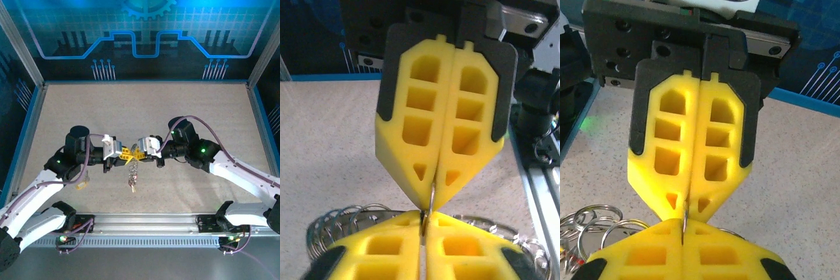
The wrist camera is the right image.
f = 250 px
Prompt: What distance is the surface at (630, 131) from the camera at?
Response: About 3.6 in.

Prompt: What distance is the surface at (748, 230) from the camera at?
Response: About 15.4 in.

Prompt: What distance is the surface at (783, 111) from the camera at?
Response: About 25.4 in.

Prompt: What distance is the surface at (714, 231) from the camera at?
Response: About 3.1 in.

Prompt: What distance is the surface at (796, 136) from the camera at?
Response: About 23.3 in.

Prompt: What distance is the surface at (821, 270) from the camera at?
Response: About 15.3 in.

